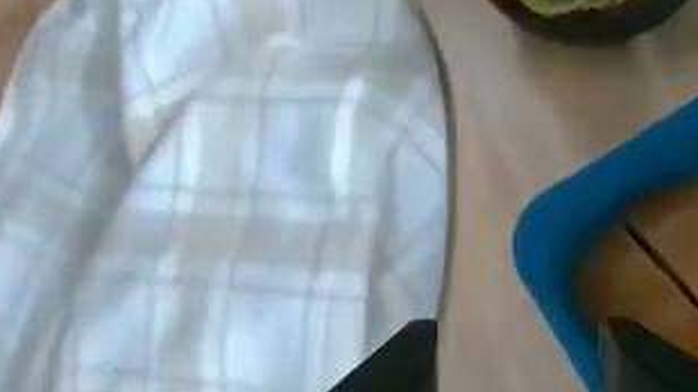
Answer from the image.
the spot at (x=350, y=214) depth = 28.5 cm
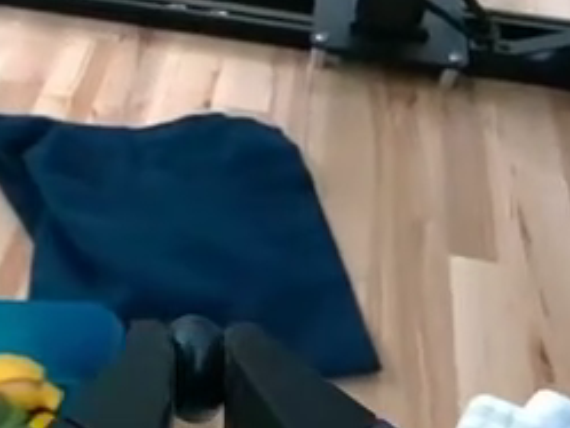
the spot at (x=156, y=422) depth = 7.2 cm
